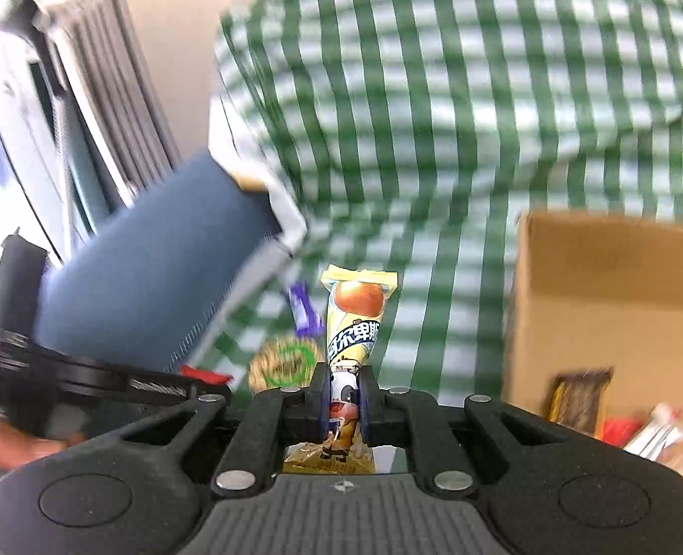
Q: Which is further into the scene, the spot at pixel (594, 408) or the spot at pixel (99, 257)?
A: The spot at pixel (99, 257)
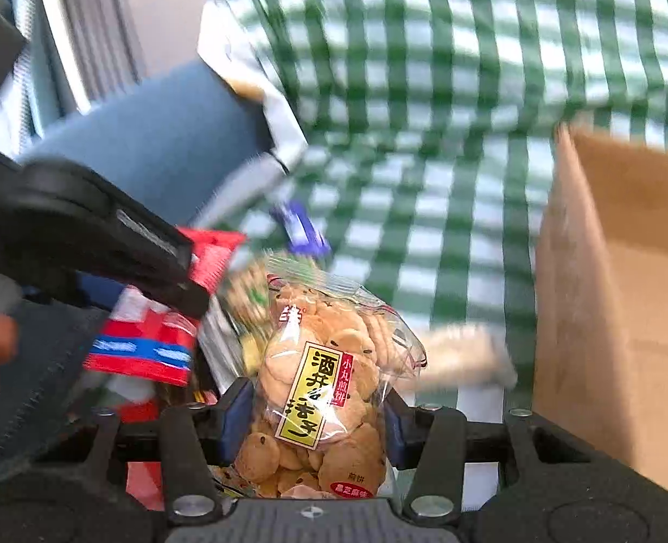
Q: Which is further into the scene, the spot at pixel (127, 177) or the spot at pixel (581, 34)?
A: The spot at pixel (581, 34)
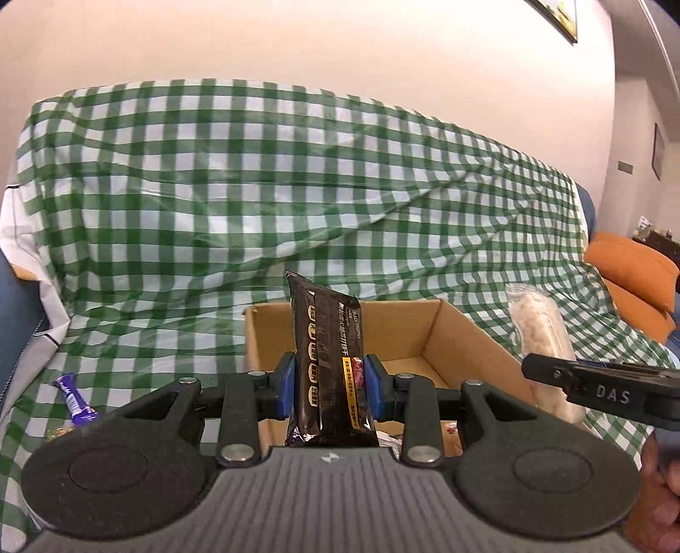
Q: Which is further into the scene, the spot at pixel (145, 166) or the spot at pixel (252, 66)?
A: The spot at pixel (252, 66)
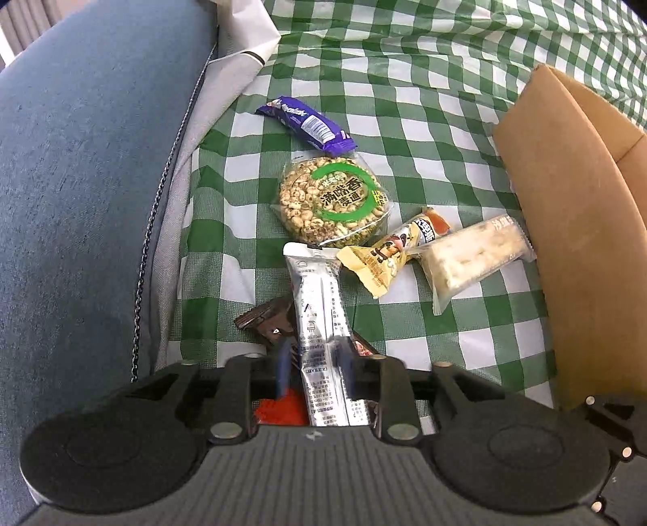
Q: Which is further into the scene, the spot at pixel (189, 384) or the spot at pixel (445, 174)?
A: The spot at pixel (445, 174)
